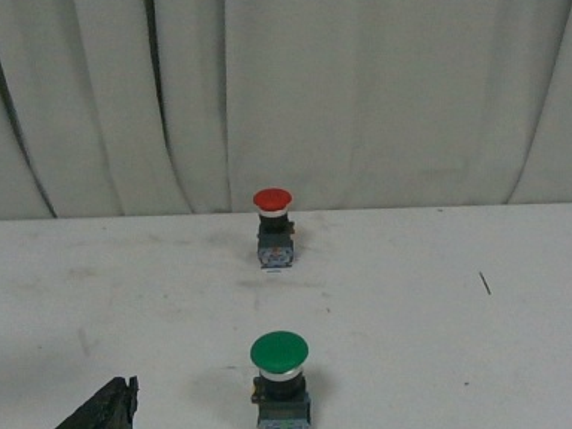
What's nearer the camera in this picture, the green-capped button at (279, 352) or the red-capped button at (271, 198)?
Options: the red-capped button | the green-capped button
the green-capped button
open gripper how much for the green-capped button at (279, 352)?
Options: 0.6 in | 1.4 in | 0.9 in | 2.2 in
1.4 in
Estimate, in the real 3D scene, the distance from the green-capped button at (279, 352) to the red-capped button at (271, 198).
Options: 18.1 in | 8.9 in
8.9 in
